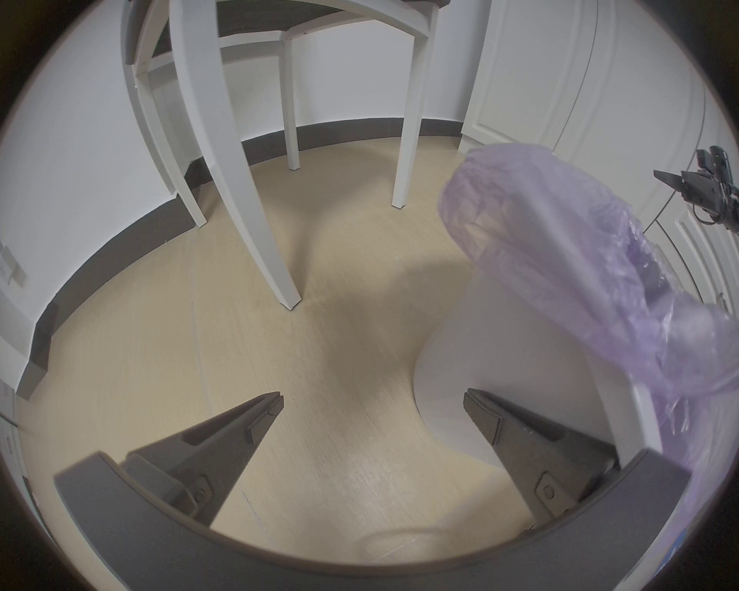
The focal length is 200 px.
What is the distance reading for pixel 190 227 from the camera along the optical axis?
0.38 metres

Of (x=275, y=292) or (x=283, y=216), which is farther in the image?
(x=283, y=216)

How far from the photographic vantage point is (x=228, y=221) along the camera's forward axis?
398mm

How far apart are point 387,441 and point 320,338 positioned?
0.16 metres

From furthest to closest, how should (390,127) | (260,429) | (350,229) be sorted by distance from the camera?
(390,127) → (350,229) → (260,429)

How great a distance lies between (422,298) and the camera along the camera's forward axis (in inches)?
12.50

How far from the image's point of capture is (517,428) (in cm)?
5.1

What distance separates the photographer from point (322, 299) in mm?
303

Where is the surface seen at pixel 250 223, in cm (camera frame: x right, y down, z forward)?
(-10.7, -6.7, 15.8)

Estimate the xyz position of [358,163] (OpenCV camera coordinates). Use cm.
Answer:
(-3.6, -43.8, 57.6)

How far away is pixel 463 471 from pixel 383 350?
195 millimetres

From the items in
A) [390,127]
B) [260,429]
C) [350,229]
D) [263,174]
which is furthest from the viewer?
[390,127]

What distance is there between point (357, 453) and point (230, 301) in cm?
29.4

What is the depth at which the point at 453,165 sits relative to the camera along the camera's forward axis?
65.0 centimetres

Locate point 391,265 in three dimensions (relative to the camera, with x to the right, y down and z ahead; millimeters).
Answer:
(39, -56, 349)

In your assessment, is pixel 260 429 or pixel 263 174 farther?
pixel 263 174

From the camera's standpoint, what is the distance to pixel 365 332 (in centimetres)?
28.0

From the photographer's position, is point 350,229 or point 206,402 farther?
point 350,229

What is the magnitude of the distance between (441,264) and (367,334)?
19.7 centimetres

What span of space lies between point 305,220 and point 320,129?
0.50 metres

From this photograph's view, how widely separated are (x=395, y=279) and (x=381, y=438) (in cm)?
23.7

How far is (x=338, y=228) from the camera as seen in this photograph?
393 mm

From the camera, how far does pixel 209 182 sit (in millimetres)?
510
